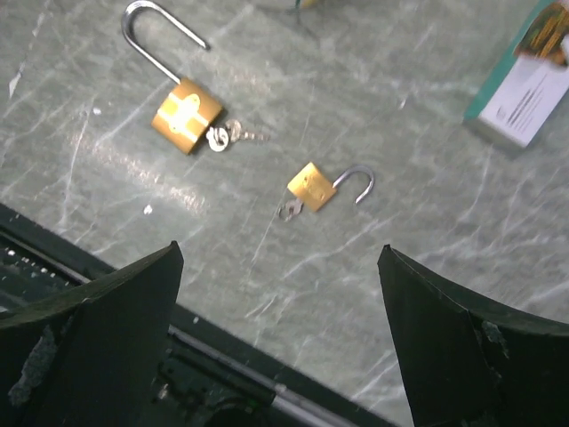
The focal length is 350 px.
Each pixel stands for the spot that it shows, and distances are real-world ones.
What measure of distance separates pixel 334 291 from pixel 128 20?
0.324m

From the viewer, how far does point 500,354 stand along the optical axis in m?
0.062

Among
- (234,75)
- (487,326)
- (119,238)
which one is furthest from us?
(119,238)

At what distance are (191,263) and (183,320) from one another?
64mm

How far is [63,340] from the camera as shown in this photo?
7.4cm

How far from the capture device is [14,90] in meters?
0.340

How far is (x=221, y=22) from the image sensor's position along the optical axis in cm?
31.8

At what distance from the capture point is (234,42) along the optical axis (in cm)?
32.0

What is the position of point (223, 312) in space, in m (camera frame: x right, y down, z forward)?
(-0.069, 0.103, 0.357)

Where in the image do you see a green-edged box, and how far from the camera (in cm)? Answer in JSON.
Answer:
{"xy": [524, 85], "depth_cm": 27.3}

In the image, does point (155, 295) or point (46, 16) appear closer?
point (155, 295)

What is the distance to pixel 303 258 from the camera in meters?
0.344

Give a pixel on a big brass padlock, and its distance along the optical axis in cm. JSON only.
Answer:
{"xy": [187, 114], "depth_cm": 31.5}

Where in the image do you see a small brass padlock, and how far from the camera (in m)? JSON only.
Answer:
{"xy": [314, 186], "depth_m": 0.323}

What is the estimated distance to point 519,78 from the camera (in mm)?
273

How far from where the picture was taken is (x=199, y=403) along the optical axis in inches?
14.34

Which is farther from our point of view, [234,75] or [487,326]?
[234,75]

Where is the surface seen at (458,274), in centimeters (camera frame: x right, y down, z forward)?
(16.2, 6.1, 33.7)

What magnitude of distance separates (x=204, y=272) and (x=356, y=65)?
246 mm

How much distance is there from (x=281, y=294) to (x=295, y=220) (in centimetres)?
7.7
